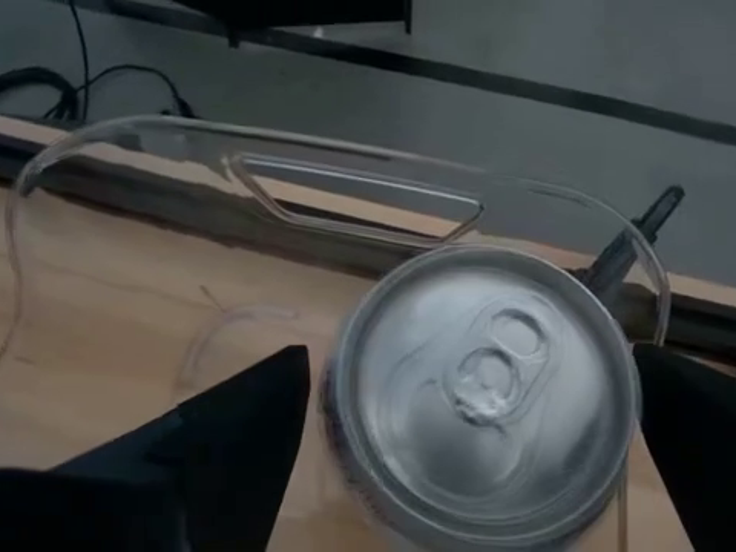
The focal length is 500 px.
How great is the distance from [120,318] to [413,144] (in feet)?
3.948

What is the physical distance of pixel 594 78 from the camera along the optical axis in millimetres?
1451

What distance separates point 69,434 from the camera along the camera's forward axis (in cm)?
22.0

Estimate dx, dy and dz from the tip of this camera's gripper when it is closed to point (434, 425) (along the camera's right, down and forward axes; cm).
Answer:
(-0.8, 0.8, -1.7)

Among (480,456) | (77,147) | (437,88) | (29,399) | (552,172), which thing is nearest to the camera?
(480,456)

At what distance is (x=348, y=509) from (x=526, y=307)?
0.139 m

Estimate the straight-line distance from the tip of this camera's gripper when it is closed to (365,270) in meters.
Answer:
0.141

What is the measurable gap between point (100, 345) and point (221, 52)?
151.9 cm

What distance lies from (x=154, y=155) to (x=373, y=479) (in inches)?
9.31

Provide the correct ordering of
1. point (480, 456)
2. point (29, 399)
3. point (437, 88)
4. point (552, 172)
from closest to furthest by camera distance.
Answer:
point (480, 456) → point (29, 399) → point (552, 172) → point (437, 88)

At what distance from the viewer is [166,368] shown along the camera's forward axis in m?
0.230

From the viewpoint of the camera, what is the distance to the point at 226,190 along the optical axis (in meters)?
0.258

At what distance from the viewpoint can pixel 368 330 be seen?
97mm

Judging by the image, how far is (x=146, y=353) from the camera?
9.20 inches

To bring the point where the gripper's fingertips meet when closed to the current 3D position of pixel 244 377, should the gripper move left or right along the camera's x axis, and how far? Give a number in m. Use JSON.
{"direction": "left", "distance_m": 0.042}

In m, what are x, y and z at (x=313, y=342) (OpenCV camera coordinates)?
(-0.024, 0.031, 0.231)

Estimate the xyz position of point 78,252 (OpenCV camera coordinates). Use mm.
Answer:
(-143, -12, 258)

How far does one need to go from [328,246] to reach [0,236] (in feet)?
0.544

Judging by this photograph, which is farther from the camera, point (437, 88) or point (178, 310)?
point (437, 88)

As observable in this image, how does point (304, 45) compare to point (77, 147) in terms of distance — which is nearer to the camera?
point (77, 147)

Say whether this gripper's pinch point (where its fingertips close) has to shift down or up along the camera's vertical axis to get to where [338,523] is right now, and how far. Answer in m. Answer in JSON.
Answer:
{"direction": "down", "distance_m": 0.079}

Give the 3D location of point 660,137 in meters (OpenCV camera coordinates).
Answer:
(0.837, -0.398, 1.345)

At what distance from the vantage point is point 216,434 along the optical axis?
6.9 cm

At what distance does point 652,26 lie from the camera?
60.85 inches

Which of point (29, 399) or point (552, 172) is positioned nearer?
point (29, 399)

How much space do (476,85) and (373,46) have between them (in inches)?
13.57

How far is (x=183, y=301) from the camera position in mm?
244
